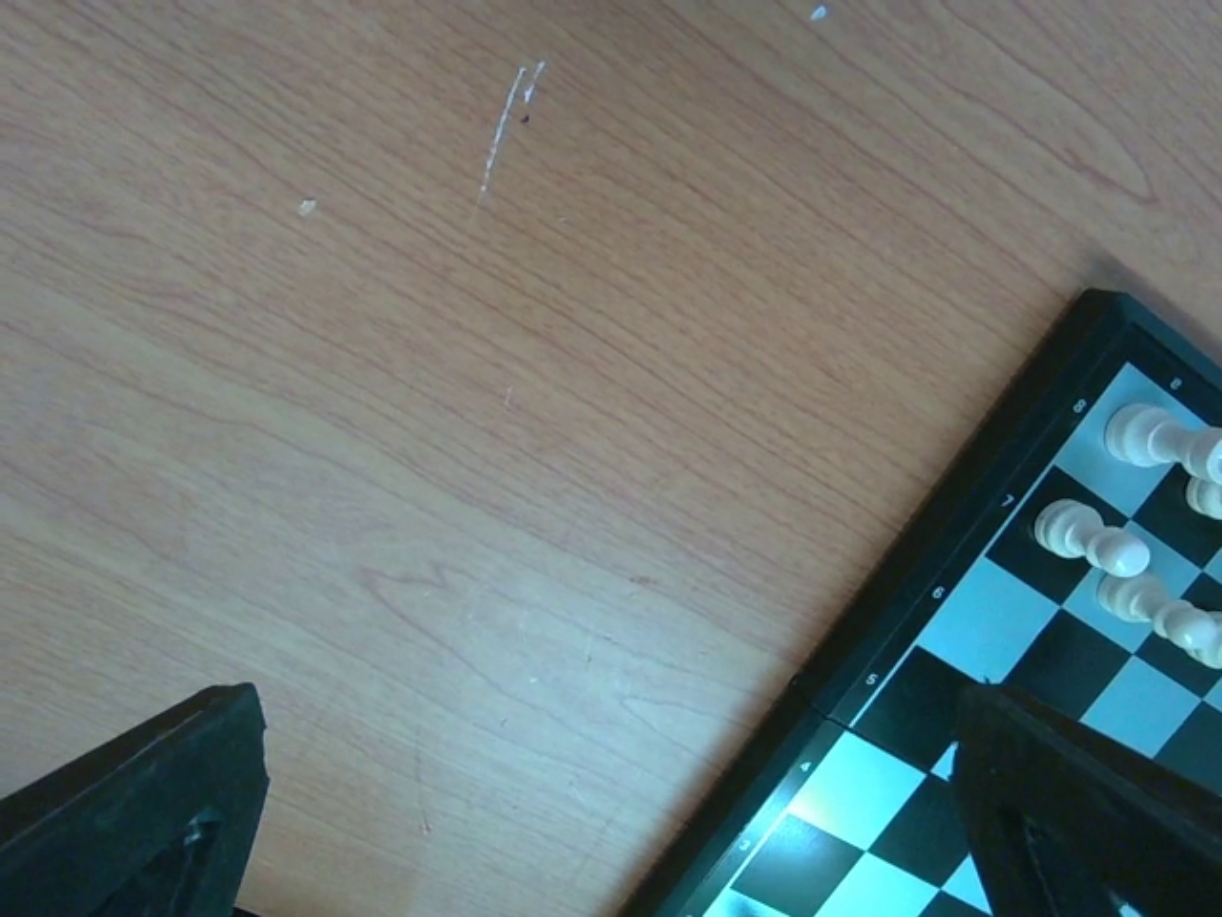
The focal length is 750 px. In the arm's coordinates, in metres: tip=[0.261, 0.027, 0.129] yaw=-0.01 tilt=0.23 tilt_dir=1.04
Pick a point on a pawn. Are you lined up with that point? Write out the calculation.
Pawn: pixel (1072, 530)
Going straight down, the gripper lands at: (561, 489)
Offset right in the image: about 0.135 m
Offset up in the image: about -0.010 m
Image right, in the arm's axes = (cos(yaw), sin(yaw)) = (cos(-0.01), sin(-0.01)) = (1.000, -0.010)
Image up, in the arm's axes = (-sin(yaw), cos(yaw)) = (0.010, 1.000)
Move = offset right * image right + offset up * image up = 0.135 * (1.000, -0.010) + (-0.010) * (0.010, 1.000) = (0.135, -0.011) m
Target = tip + move = (0.261, 0.027) + (0.135, -0.011) = (0.396, 0.016) m
Length of the move = sqrt(0.135^2 + (-0.011)^2) = 0.135 m
Lined up (within 0.02 m)? 0.135 >= 0.02, so no
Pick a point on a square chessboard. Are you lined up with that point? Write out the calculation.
Square chessboard: pixel (829, 820)
Going straight down, the gripper lands at: (561, 489)
Offset right in the image: about 0.079 m
Offset up in the image: about -0.104 m
Image right, in the arm's axes = (cos(yaw), sin(yaw)) = (cos(-0.01), sin(-0.01)) = (1.000, -0.010)
Image up, in the arm's axes = (-sin(yaw), cos(yaw)) = (0.010, 1.000)
Move = offset right * image right + offset up * image up = 0.079 * (1.000, -0.010) + (-0.104) * (0.010, 1.000) = (0.078, -0.105) m
Target = tip + move = (0.261, 0.027) + (0.078, -0.105) = (0.339, -0.078) m
Length of the move = sqrt(0.078^2 + (-0.105)^2) = 0.131 m
Lined up (within 0.02 m)? 0.131 >= 0.02, so no
